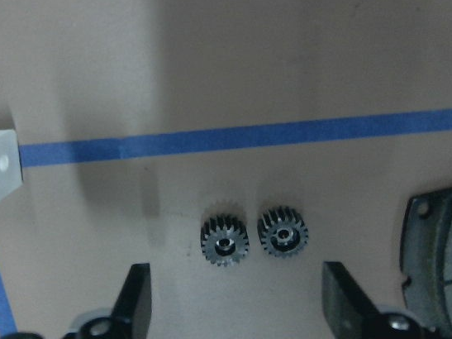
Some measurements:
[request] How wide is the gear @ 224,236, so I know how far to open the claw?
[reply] About 2.1 cm
